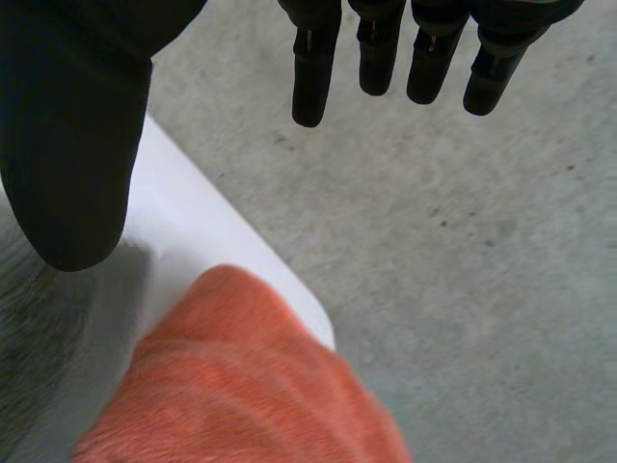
depth from camera for the point at column 395, row 83
[centimeters] A rough figure will do. Write numbers in words.
Forty-seven centimetres.
What depth does the camera see the orange cloth at column 259, row 385 at? [centimeters] A rough figure will do. Write numbers in words.
Sixteen centimetres.
How far does the camera sit from the point at column 106, row 312? [centimeters] A rough figure will do. Write numbers in words.
Twenty-one centimetres.
the point at column 223, row 428 vs the point at column 70, row 334, which is further away
The point at column 70, row 334.
How far into the scene is the point at column 254, row 390, counting from the camera? [centimeters] A rough figure will do. Write numbers in words.
Sixteen centimetres.
please estimate depth for the point at column 419, row 250
[centimeters] A rough figure will do. Write numbers in words.
Fifty-four centimetres.
Need depth of the point at column 461, row 98 from the camera. [centimeters] A rough figure will do. Write numbers in words.
Forty-seven centimetres.
